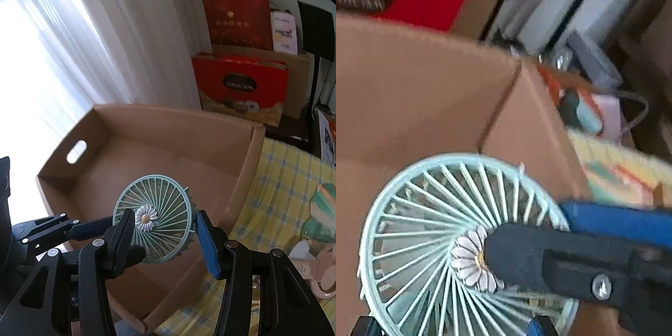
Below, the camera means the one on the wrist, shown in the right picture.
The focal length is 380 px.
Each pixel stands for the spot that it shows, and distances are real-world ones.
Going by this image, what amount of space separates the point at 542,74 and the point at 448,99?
612mm

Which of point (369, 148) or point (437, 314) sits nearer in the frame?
point (437, 314)

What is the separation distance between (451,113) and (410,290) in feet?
0.54

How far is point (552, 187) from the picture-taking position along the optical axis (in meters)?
0.20

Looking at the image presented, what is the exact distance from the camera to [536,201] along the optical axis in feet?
0.48

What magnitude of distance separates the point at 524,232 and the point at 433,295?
0.111 ft

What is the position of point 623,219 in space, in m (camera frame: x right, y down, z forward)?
(0.047, 0.019, 0.144)

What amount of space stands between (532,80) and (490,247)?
0.477 ft

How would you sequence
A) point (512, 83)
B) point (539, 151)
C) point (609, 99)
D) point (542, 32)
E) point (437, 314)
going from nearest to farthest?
point (437, 314) → point (539, 151) → point (512, 83) → point (609, 99) → point (542, 32)

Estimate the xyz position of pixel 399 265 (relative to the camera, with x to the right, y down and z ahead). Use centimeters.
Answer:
(-3.2, 2.9, 11.1)

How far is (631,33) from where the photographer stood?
112.6cm

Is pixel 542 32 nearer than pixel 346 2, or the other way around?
pixel 346 2

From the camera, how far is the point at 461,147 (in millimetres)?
281

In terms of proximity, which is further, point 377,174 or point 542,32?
point 542,32

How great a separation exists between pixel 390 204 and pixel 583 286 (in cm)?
6.6

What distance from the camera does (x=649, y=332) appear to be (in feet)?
0.23

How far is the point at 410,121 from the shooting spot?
254mm

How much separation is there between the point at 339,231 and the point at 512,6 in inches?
40.19

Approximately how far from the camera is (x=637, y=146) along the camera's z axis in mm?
910

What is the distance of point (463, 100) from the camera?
24.9 centimetres

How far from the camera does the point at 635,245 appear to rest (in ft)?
0.30

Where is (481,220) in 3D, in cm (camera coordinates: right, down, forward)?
(-0.8, 1.7, 12.7)

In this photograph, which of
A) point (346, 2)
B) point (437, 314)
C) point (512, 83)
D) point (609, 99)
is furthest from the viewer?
point (609, 99)
